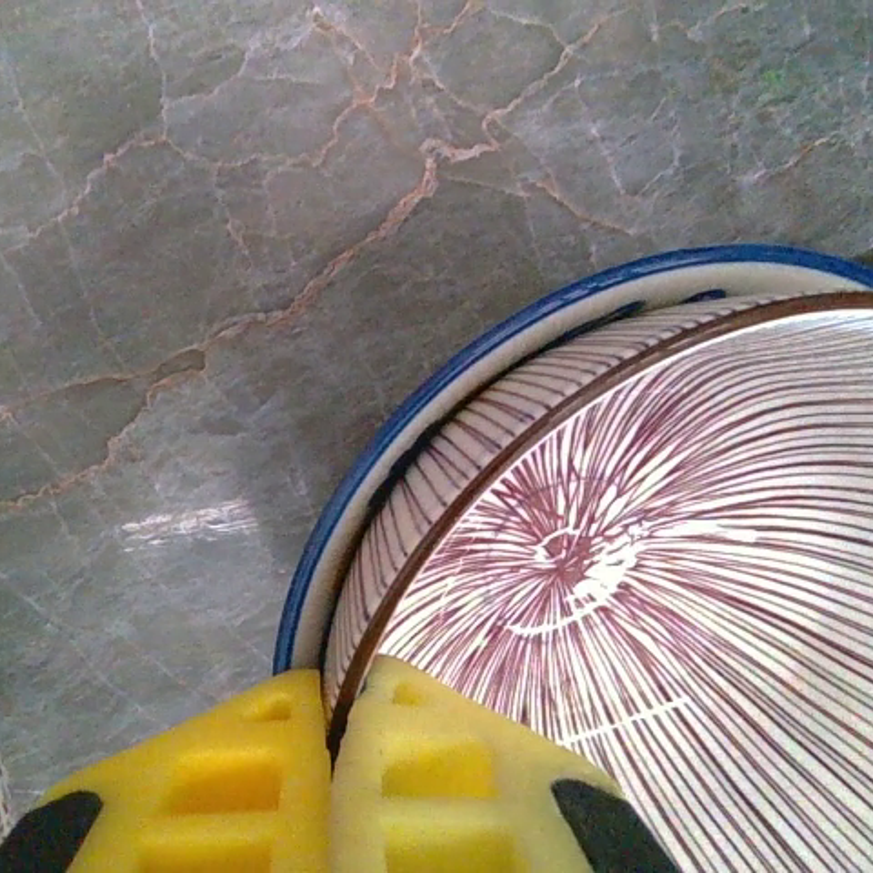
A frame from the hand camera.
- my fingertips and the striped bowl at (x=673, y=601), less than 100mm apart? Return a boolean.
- True
